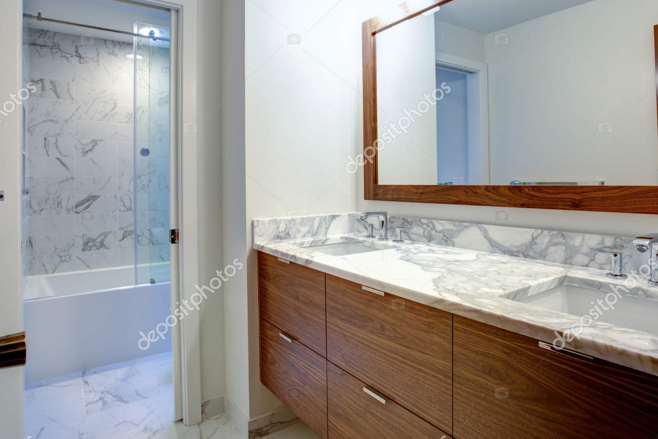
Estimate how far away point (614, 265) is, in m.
1.180
